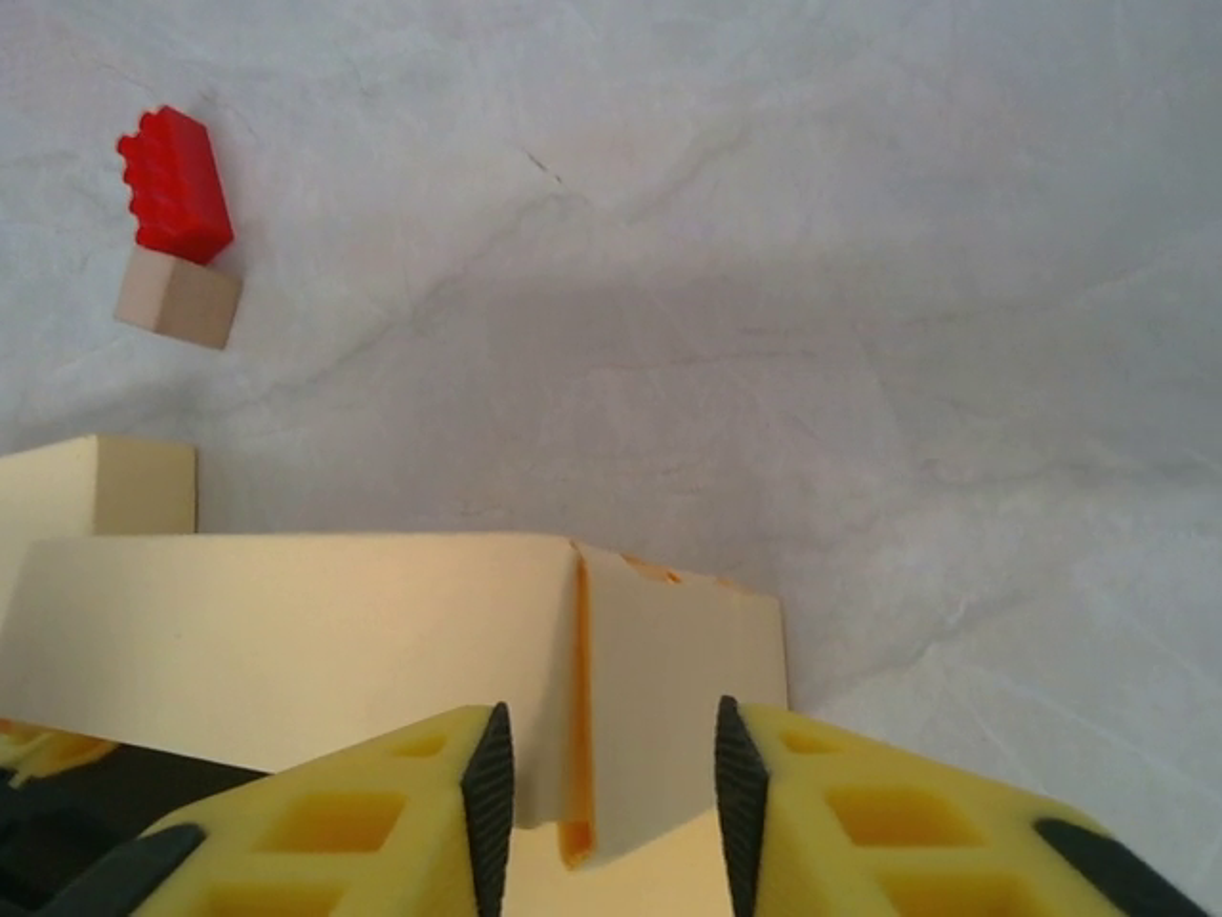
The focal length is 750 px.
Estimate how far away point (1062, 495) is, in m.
0.166
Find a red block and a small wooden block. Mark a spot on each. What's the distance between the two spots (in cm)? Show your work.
Red block: pixel (180, 211), depth ≈ 29.7 cm
Small wooden block: pixel (172, 297), depth ≈ 28.2 cm
Offset across the image ≈ 3.8 cm
Depth offset = 29.7 - 28.2 = 1.5 cm
Distance = sqrt(offset across the image^2 + depth offset^2) = sqrt(3.8^2 + 1.5^2) = 4.1 cm
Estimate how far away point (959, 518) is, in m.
0.175
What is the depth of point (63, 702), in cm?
15.3
